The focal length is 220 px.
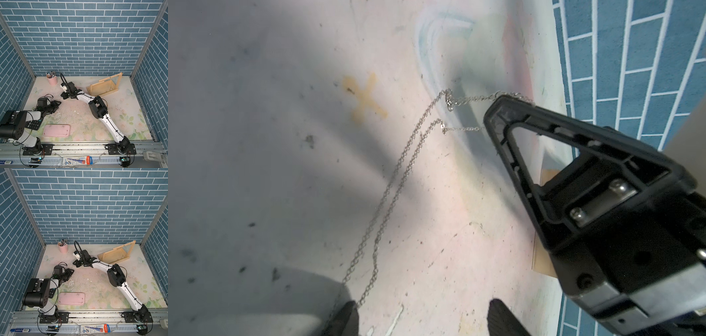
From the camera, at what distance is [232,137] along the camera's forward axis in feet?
0.192

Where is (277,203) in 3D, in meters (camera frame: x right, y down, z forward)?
(-0.051, 0.011, 0.068)

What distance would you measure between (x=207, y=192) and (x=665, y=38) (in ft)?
1.776

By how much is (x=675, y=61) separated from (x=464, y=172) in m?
0.463

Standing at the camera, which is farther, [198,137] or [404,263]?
[404,263]

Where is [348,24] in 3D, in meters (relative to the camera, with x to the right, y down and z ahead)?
(-0.034, -0.051, 0.085)

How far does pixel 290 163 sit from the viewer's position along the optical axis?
71 mm

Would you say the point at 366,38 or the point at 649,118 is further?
the point at 649,118

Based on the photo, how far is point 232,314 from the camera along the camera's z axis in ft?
0.194

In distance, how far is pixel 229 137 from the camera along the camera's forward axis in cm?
5.8

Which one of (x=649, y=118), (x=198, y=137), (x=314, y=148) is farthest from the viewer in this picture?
(x=649, y=118)

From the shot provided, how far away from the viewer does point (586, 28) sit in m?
0.381

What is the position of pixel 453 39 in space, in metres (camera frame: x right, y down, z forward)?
(0.010, -0.074, 0.143)

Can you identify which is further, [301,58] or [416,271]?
[416,271]

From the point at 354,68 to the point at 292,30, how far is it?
0.023 meters

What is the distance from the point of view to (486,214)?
20.1cm

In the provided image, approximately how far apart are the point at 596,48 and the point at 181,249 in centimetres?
53.2

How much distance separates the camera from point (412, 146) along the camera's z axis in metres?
0.118

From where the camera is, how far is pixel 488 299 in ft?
0.707

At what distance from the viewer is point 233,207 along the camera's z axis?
5.9 cm

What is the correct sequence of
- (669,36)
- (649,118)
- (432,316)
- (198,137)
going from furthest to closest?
1. (649,118)
2. (669,36)
3. (432,316)
4. (198,137)

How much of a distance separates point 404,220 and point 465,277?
90mm

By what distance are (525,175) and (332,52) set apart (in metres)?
0.106
